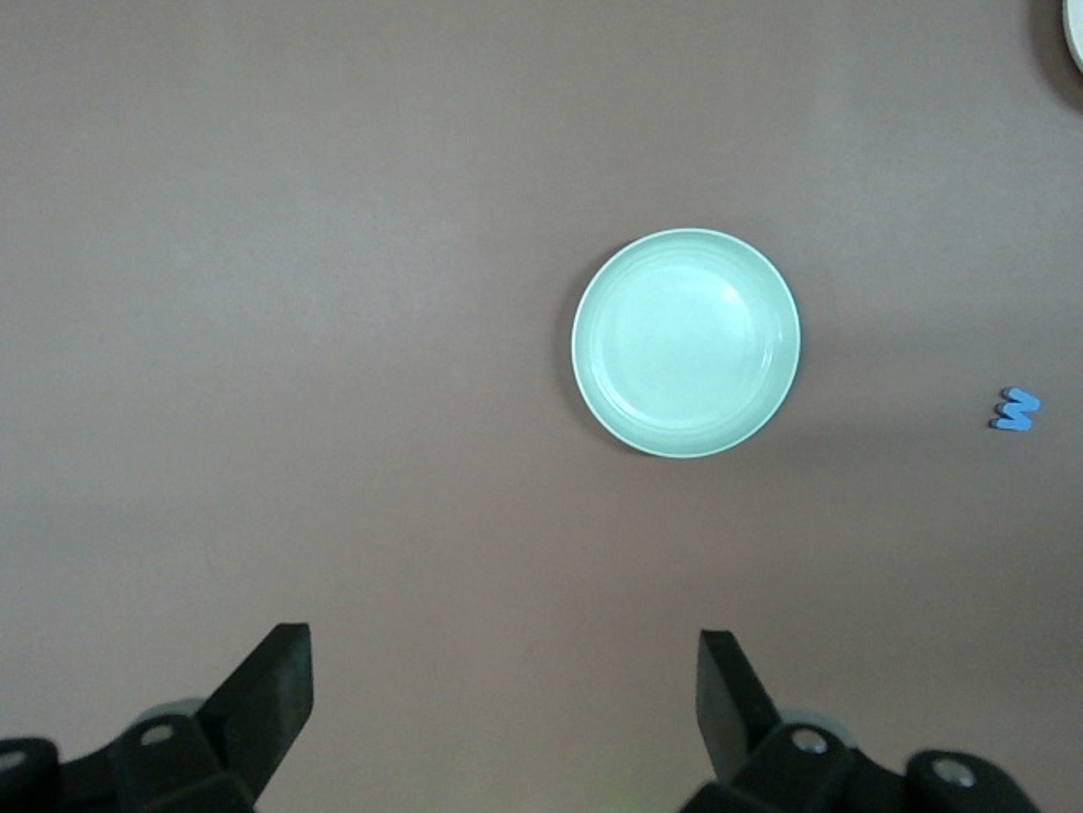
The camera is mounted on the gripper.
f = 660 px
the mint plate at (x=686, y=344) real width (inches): 7.9
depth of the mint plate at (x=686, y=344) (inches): 23.2
